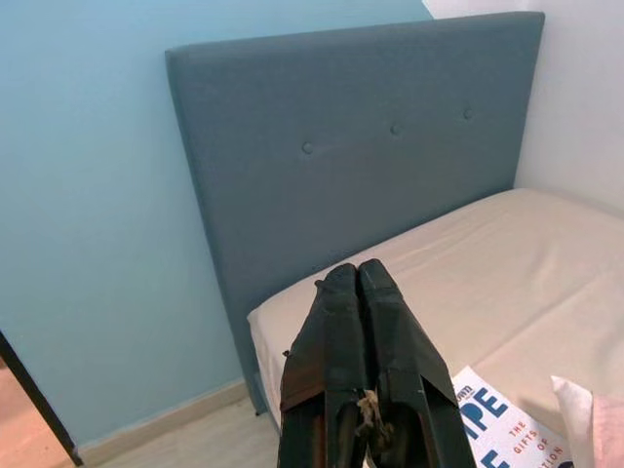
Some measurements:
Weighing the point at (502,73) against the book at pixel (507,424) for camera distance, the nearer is the book at pixel (507,424).
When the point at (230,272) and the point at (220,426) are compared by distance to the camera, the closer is the point at (230,272).
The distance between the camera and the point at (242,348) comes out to 91.4 cm.
